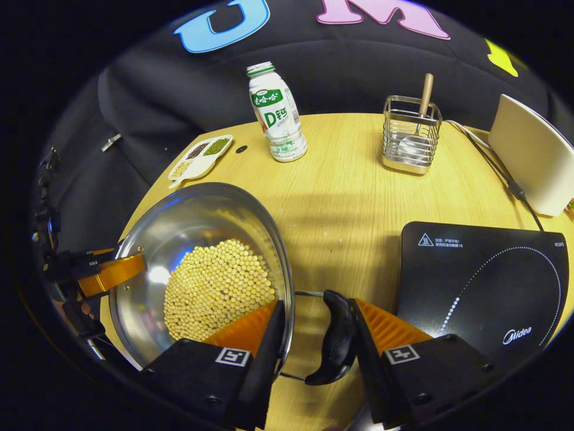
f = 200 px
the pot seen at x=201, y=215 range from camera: 21 cm.
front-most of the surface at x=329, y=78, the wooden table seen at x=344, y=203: The wooden table seen at x=344, y=203.
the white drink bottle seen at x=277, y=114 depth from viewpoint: 24 cm.
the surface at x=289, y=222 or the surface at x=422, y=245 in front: The surface at x=422, y=245.
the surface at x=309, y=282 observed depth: 18 cm.
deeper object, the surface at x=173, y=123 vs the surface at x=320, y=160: The surface at x=173, y=123.
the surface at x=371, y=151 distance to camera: 28 cm.
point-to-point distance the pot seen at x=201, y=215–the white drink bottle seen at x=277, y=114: 18 cm.
